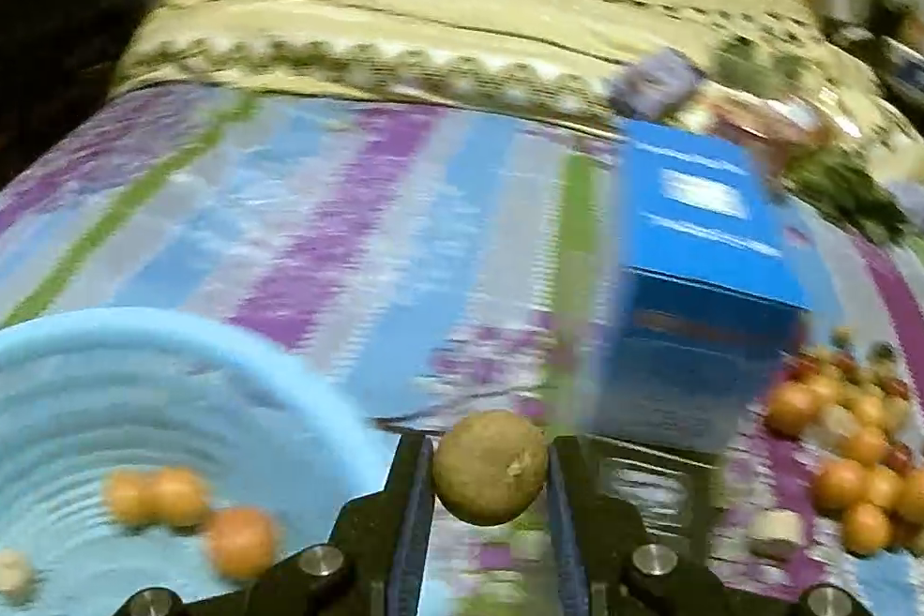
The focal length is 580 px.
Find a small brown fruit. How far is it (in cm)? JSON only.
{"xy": [489, 468], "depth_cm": 10.7}
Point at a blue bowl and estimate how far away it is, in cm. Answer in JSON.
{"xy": [57, 356], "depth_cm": 27.2}
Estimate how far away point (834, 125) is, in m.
0.73
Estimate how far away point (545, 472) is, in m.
0.11
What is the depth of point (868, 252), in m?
0.62
